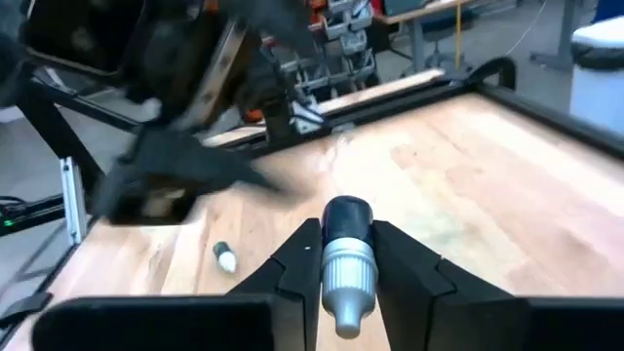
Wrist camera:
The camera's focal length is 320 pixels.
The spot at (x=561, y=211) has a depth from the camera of 31 cm.
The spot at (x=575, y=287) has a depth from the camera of 25 cm.
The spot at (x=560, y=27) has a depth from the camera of 301 cm.
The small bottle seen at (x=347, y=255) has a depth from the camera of 9 cm.
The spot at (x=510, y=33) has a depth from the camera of 324 cm.
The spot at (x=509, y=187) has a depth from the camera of 36 cm.
